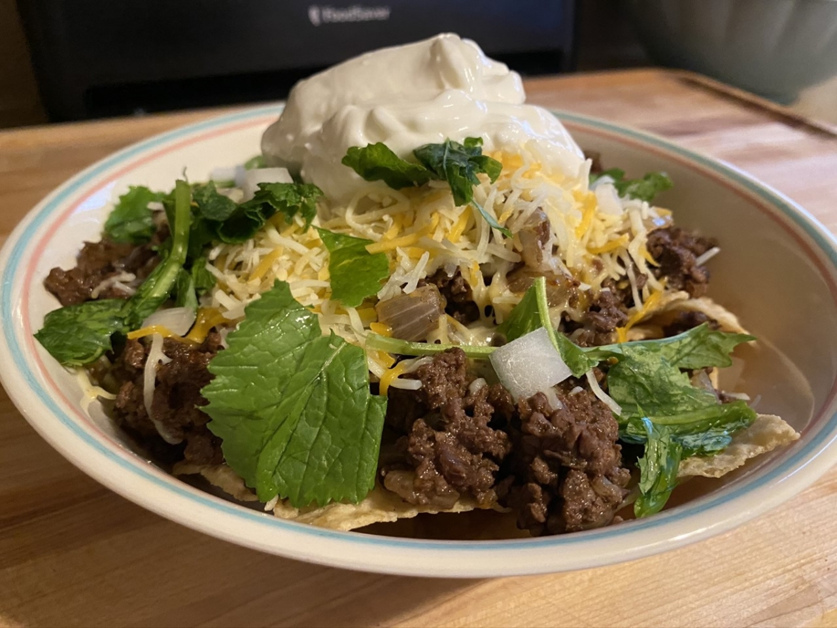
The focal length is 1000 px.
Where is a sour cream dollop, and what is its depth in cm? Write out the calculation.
Location: (408, 112)
Edges: (265, 132), (546, 110)
Span in pixels = sqrt((546 - 265)^2 + (132 - 110)^2) = 282 px
Actual span ≈ 7.8 cm
Depth = focal length * actual span / span in pixels = 1000 * 7.8 / 282 = 27.7 cm
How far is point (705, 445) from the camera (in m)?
0.23
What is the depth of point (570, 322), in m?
0.26
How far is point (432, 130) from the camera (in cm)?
26.4
